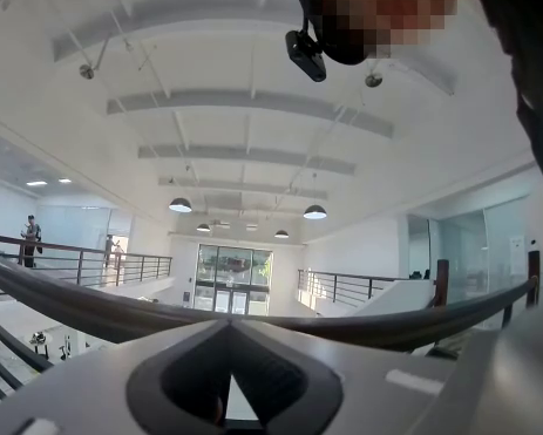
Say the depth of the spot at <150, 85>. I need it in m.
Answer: 2.1 m
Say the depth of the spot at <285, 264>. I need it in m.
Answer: 7.2 m
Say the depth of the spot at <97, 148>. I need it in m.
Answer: 2.2 m
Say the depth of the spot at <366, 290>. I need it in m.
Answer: 3.7 m
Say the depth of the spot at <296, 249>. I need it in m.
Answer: 7.4 m
